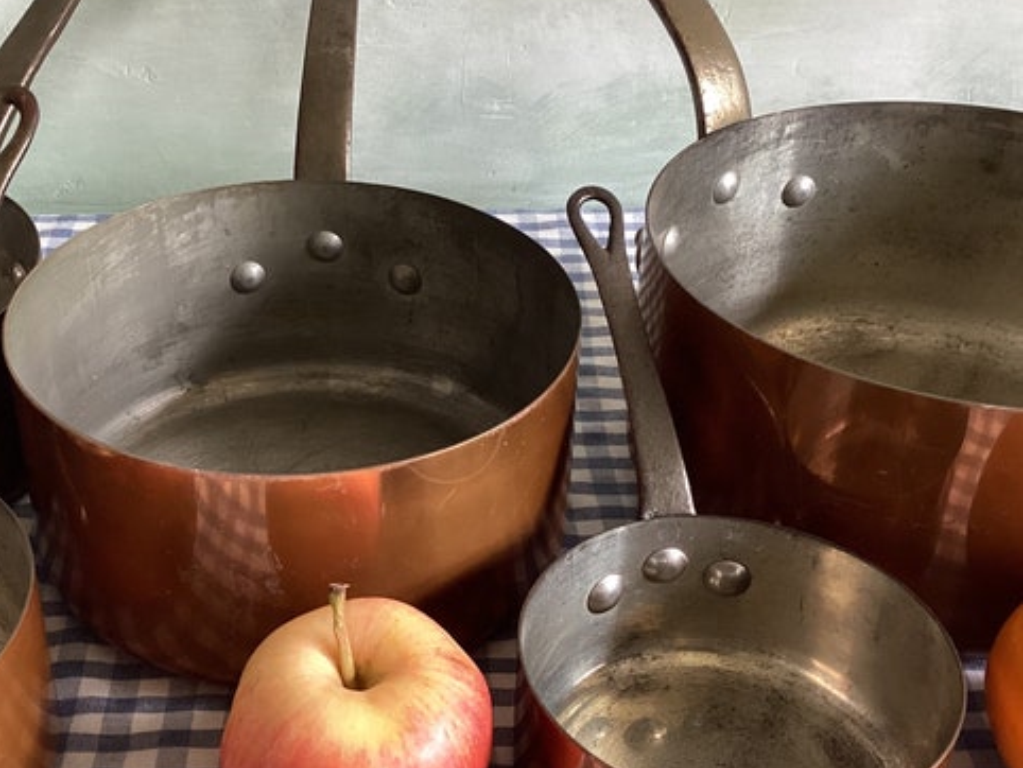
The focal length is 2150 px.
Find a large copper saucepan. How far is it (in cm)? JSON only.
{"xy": [298, 387], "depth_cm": 75.5}
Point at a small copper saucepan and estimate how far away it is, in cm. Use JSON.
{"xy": [726, 699], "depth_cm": 62.8}
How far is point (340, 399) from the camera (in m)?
0.750
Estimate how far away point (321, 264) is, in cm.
74.1
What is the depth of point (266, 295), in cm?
74.9
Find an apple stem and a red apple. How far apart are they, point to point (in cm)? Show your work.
Apple stem: pixel (342, 635), depth: about 55.4 cm
Red apple: pixel (357, 741), depth: about 54.1 cm
Difference in the image plane: about 2.6 cm
Depth difference = 55.4 - 54.1 = 1.3 cm
Distance = sqrt(difference in the image plane^2 + depth difference^2) = sqrt(2.6^2 + 1.3^2) = 2.9 cm
